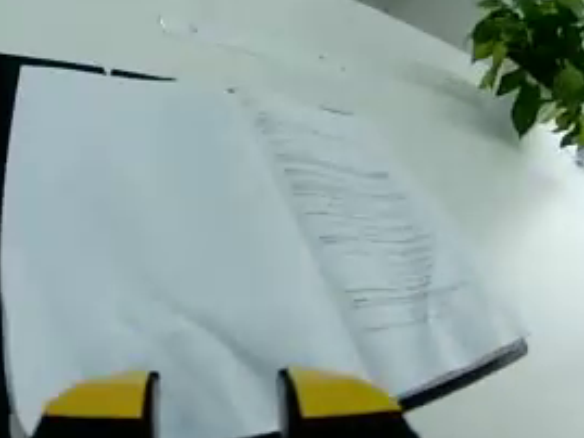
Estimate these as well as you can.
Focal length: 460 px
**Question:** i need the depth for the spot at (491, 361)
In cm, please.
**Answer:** Approx. 32 cm

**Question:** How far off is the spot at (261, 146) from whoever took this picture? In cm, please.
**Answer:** Approx. 36 cm

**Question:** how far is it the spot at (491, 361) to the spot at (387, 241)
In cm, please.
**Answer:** Approx. 13 cm

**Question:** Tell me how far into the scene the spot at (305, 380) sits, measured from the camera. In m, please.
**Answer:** Approx. 0.11 m

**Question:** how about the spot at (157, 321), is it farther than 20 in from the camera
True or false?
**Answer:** False

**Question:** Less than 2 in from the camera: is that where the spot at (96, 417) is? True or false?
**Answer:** False

